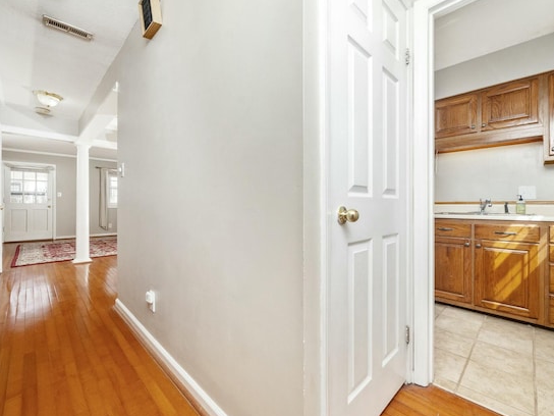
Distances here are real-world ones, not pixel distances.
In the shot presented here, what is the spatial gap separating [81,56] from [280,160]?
9.69ft

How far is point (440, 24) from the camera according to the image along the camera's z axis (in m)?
2.05

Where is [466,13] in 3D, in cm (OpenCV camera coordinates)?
(147, -149, 194)

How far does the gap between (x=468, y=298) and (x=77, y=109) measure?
5.64 meters

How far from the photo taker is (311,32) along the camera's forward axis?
0.78m

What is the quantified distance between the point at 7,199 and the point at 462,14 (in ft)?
30.7

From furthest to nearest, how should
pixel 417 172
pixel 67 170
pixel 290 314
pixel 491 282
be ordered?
pixel 67 170, pixel 491 282, pixel 417 172, pixel 290 314

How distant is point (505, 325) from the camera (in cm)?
196

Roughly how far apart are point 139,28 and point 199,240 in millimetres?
1896

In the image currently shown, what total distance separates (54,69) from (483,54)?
14.5 ft

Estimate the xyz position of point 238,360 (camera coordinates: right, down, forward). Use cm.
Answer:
(-15, 62, 106)

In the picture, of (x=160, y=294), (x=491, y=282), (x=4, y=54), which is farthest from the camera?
(x=4, y=54)

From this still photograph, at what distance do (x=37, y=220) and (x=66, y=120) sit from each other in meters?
3.98

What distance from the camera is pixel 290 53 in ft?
2.81

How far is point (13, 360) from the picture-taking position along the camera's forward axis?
5.71 feet

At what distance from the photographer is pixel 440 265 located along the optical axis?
94.3 inches

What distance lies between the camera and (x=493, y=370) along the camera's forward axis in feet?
4.69

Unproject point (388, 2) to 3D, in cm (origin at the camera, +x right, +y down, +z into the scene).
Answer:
(50, -91, 114)

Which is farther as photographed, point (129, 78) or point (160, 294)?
point (129, 78)

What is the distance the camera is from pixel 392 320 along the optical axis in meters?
1.20

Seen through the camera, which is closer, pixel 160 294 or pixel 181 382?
pixel 181 382

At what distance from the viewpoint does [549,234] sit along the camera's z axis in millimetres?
1838

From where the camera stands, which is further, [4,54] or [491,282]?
[4,54]
